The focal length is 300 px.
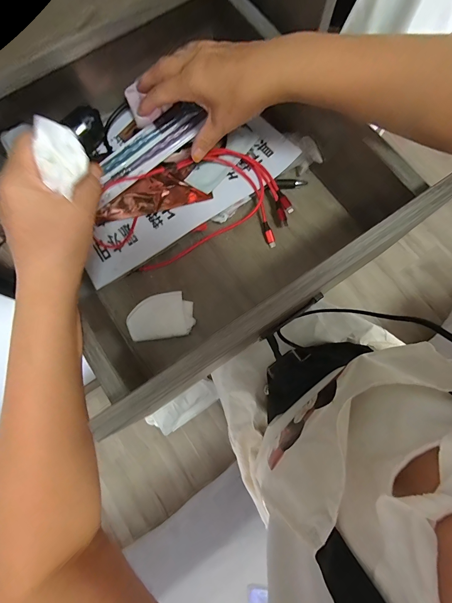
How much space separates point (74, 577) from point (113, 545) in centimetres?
5.0

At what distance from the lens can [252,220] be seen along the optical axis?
37.5 centimetres

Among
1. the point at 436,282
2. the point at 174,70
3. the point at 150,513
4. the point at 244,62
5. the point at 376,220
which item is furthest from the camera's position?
the point at 436,282

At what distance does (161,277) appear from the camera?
0.357 m

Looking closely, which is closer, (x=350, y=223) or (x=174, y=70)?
(x=174, y=70)

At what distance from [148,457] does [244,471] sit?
0.612 metres

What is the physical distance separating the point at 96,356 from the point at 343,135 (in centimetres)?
32.3

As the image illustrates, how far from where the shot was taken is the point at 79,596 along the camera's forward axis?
0.171 meters

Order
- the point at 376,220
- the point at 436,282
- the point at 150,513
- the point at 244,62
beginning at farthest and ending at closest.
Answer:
1. the point at 436,282
2. the point at 150,513
3. the point at 376,220
4. the point at 244,62

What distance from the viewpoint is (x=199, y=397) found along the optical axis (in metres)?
1.005

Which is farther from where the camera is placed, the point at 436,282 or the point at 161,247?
the point at 436,282

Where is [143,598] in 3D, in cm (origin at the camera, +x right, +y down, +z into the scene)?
(-5.6, 20.3, 19.9)

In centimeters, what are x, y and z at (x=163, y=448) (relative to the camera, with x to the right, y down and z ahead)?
(-21.5, 49.7, 99.6)

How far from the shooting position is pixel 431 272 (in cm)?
116.3

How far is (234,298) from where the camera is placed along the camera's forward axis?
0.349 metres

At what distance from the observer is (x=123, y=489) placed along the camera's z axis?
96.3cm

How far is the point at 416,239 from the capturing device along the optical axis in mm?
1184

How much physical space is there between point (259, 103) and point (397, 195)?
6.36 inches

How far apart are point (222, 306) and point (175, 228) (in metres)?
0.112

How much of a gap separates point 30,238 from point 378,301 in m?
1.171

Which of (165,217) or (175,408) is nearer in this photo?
(165,217)

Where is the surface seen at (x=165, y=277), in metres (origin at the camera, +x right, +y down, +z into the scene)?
(-0.074, -0.029, 0.358)

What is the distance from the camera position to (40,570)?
175 millimetres
